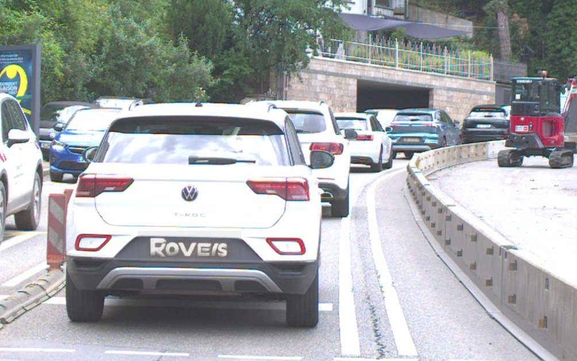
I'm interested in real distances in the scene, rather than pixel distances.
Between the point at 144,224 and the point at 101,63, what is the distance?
4121 cm

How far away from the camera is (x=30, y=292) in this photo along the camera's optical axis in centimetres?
1603

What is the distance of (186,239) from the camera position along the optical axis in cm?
1269

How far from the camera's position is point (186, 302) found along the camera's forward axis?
1293 centimetres

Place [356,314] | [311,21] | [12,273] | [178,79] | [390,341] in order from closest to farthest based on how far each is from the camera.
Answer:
[390,341] < [356,314] < [12,273] < [178,79] < [311,21]

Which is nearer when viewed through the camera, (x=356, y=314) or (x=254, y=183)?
(x=254, y=183)

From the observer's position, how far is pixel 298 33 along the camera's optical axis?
74.2 metres

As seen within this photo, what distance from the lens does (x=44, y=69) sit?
44535mm

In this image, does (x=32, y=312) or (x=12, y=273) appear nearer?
(x=32, y=312)

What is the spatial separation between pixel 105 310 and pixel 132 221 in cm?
78

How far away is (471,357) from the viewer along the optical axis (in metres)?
12.5

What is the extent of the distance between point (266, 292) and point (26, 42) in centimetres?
3584

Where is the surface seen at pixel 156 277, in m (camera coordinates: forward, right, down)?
(12.68, -0.85, 0.62)

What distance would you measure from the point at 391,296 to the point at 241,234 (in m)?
3.95

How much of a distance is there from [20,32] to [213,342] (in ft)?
118

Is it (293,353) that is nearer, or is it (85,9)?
(293,353)

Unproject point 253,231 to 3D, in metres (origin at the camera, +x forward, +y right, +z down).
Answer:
(12.74, -0.23, 0.33)

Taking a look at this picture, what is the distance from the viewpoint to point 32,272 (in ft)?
58.7

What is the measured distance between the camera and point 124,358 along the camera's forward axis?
1203 centimetres

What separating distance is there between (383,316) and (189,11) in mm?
53348

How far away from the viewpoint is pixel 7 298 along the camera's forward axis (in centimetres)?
1551

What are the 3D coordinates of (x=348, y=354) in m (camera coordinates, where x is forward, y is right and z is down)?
(12.56, 0.38, 1.10)

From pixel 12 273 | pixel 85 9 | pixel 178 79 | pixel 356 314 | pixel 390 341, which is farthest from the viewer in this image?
pixel 178 79
